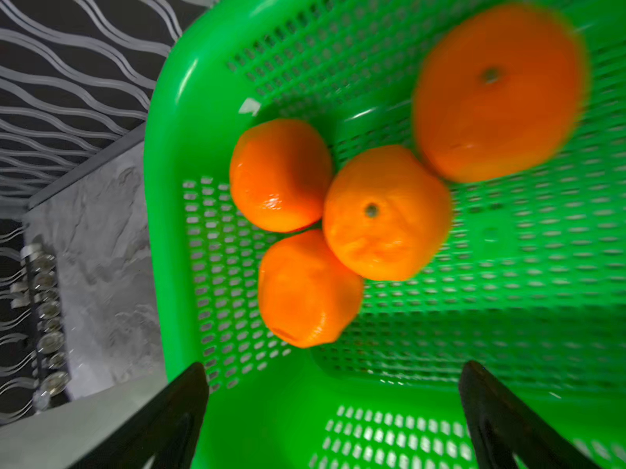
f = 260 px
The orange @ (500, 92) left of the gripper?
no
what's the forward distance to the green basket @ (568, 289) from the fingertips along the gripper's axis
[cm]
about 5.5 cm
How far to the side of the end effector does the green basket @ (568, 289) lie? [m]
right by 0.128 m
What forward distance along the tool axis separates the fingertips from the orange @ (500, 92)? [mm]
about 65 mm
